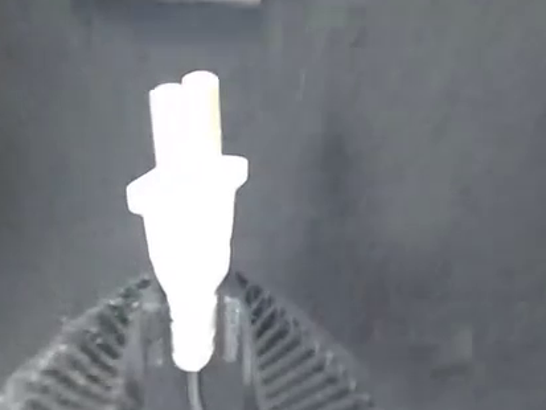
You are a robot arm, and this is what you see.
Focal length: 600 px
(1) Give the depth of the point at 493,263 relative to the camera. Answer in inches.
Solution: 7.0 inches
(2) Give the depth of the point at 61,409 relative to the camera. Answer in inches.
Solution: 3.4 inches
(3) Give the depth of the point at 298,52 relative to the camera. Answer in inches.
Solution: 6.3 inches
